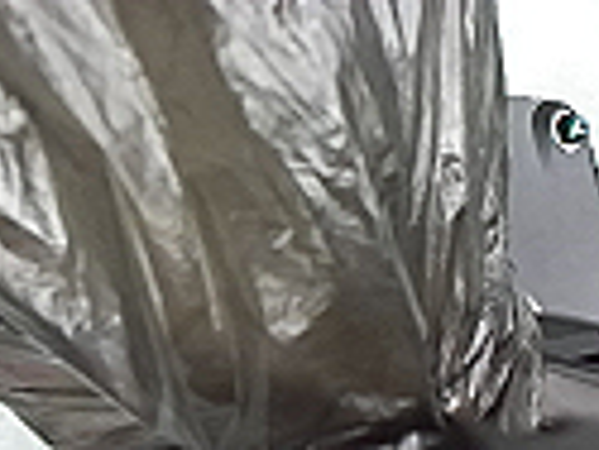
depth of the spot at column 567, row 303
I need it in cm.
about 51.8 cm
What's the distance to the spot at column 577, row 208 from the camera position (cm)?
about 54.4 cm
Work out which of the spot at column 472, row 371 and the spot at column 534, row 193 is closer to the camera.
the spot at column 472, row 371
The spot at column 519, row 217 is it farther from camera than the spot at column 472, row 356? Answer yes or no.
yes
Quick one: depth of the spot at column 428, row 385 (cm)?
about 12.7 cm
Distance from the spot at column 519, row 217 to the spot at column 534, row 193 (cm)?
about 4.1 cm
